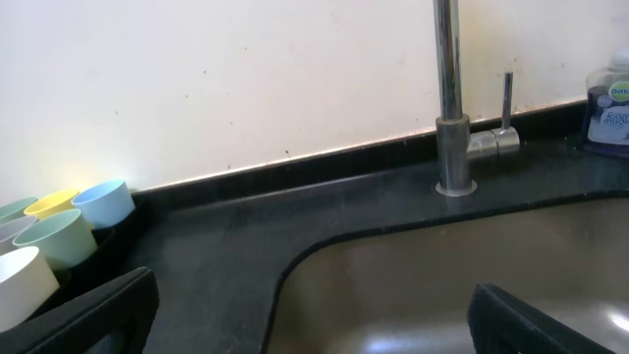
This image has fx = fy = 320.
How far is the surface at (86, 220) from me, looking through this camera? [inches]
19.0 inches
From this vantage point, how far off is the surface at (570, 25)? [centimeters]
41.0 centimeters
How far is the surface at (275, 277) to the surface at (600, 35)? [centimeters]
50.7 centimeters
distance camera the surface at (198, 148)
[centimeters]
54.5 centimeters
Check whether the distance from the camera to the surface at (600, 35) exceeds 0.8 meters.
no
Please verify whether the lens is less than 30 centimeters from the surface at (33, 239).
no
